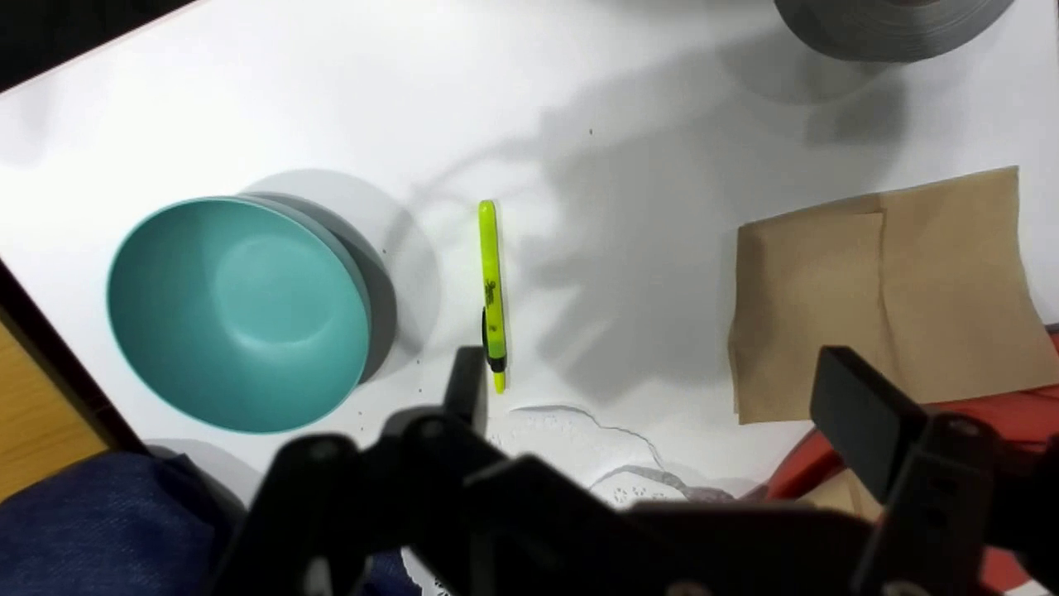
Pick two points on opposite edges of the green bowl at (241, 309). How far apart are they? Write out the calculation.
Physical size ≈ 17.2 cm
Opposite edges: (239, 197), (239, 430)
Apparent size = 430 − 197 = 233 px
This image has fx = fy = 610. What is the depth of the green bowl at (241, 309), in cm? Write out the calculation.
Depth = focal length × physical size / apparent size = 610 × 17.2 / 233 = 45.0 cm
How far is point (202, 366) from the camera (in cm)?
46.1
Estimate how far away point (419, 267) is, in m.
0.470
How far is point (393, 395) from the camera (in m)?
0.516
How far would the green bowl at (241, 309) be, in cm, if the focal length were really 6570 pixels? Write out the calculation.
Depth = focal length × physical size / apparent size = 6570 × 17.2 / 233 = 485.0 cm
